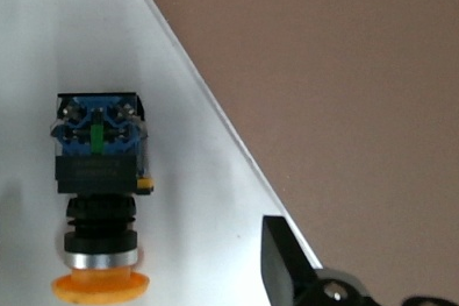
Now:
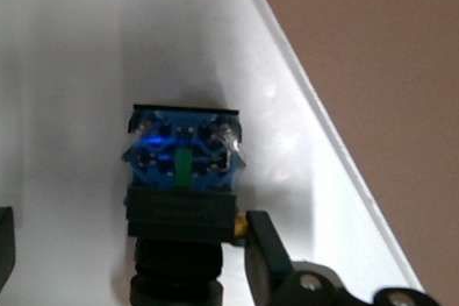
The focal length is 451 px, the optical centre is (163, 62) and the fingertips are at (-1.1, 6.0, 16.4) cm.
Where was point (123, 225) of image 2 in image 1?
[55, 184]
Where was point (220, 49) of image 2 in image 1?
[130, 52]
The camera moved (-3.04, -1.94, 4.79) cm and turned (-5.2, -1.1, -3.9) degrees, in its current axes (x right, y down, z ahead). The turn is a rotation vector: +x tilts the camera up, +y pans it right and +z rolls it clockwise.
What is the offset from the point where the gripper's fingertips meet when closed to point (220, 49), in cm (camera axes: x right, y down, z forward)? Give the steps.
Match in image 1: (130, 52)
Lens distortion: small
Corrected for the turn = (130, 52) rotated by (5.2, 1.1, 3.9) degrees = (141, 9)
Shift in x = 141 - 220 = -79 px
Pixels from centre = 141 - 163 = -22 px
Depth = (focal length · move right - pixels from centre · move ahead) / shift = (451 · (-3.04) - (-22) · 4.79) / (-79) = (-1371.04 - (-105.38)) / (-79) = -1265.66 / (-79) = 16.0 cm
Right of the camera = (x - centre x) · depth / focal length = (220 - 163) · 16.0 / 451 = 2.0 cm
Down from the camera = (y - centre y) · depth / focal length = (49 - 62) · 16.0 / 451 = -0.5 cm
From the fingertips = (right, down, depth) - fingertips = (2.0, -0.5, 16.0) - (-1.1, 6.0, 16.4) = (3.1, -6.5, -0.4) cm
Between the fingers? no
